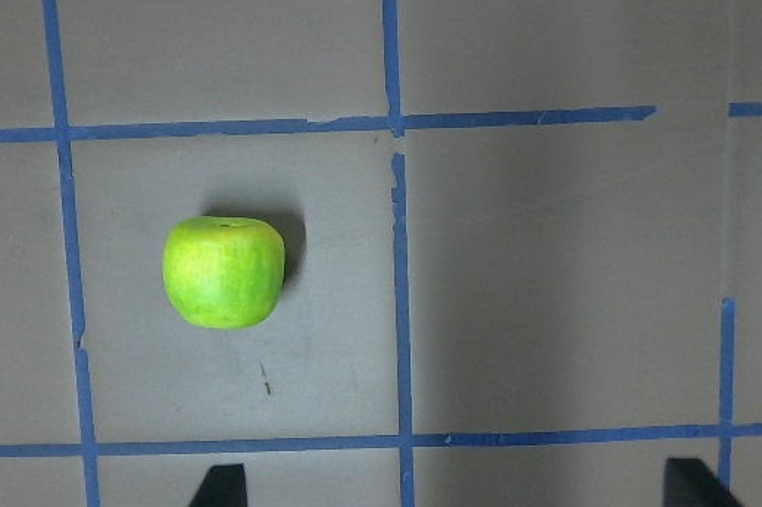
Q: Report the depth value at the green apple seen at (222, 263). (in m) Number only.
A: 0.421
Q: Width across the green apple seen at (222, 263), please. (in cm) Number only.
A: 7.4
